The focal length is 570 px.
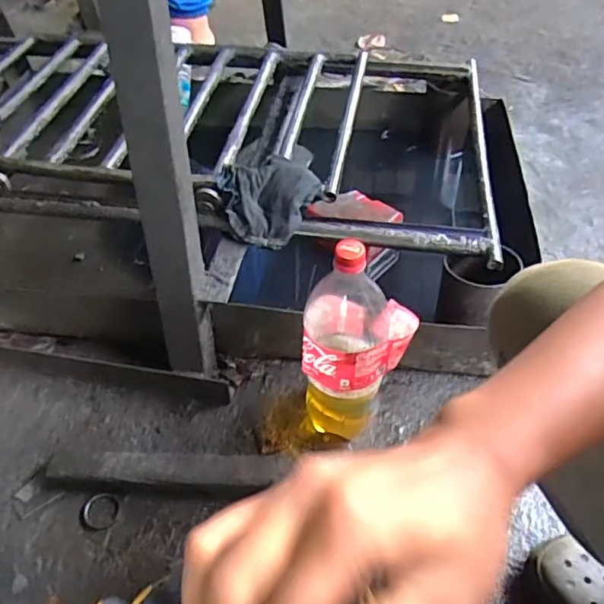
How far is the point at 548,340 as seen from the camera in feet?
0.983

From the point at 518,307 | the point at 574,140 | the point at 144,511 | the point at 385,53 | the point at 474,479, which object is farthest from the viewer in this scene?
the point at 385,53

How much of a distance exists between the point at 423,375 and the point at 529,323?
0.430m

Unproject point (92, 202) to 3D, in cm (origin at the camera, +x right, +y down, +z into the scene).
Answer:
(-29.1, -13.8, 79.8)

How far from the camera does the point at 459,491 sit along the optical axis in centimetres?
22.5

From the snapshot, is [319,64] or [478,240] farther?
[319,64]

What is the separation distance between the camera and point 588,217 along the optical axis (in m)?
1.058

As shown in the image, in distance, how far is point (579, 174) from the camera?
1150mm

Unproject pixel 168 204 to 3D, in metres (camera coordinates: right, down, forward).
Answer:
(-0.146, -0.107, 0.630)

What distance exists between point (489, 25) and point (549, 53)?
19.8 centimetres

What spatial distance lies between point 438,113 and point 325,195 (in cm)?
50.0

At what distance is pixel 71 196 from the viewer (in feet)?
2.667

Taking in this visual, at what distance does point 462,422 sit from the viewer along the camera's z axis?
0.266 metres

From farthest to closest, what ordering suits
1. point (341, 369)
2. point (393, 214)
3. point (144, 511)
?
point (393, 214), point (144, 511), point (341, 369)

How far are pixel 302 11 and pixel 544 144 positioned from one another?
77.6 centimetres

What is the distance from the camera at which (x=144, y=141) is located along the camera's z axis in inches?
23.37

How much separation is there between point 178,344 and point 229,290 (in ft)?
0.346

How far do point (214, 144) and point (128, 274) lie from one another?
478 millimetres

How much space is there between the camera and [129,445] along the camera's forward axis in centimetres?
76.8

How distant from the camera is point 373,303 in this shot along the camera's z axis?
646mm

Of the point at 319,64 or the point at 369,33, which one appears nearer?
the point at 319,64

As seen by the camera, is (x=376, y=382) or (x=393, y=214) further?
(x=393, y=214)

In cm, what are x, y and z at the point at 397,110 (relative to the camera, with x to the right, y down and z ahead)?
(19.8, -39.6, 118.9)
